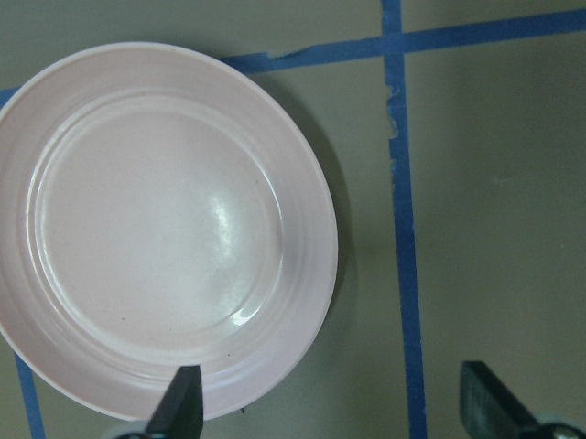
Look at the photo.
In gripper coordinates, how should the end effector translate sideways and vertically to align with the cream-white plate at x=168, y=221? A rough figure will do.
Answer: 8 centimeters left, 5 centimeters up
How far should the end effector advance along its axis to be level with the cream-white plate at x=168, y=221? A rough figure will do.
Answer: 8 centimeters
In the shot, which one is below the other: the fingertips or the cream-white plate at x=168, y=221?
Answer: the fingertips
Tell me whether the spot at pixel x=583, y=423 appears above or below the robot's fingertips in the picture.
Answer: below
